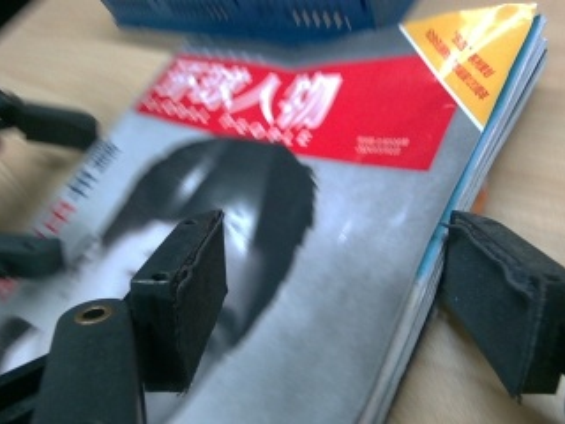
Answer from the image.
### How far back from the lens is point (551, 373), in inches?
About 2.6 in from the camera.

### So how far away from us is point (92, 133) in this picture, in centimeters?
The camera is 22.9 cm from point (92, 133).

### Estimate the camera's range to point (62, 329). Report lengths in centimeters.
I'd estimate 6.5 cm.

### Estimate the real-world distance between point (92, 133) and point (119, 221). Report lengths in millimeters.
About 77 mm, straight-line.

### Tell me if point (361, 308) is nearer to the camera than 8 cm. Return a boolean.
false

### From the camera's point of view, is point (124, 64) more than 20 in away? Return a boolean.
false

